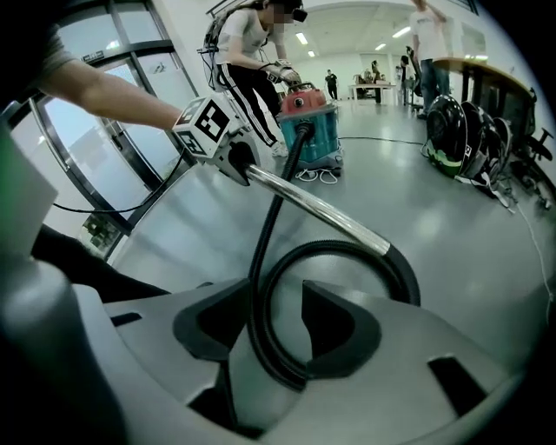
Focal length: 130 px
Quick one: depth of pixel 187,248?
68.9 centimeters
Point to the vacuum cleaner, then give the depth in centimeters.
310,130, 53.8 centimeters
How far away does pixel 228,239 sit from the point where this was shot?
62.4 centimeters
